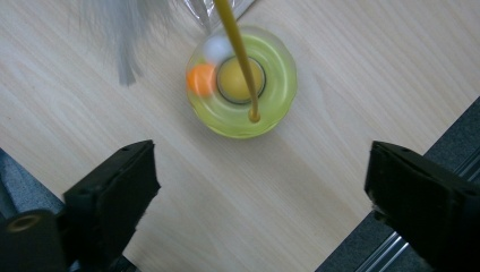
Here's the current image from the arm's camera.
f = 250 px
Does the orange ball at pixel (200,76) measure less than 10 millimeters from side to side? nope
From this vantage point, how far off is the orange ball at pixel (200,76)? about 18.8 centimeters
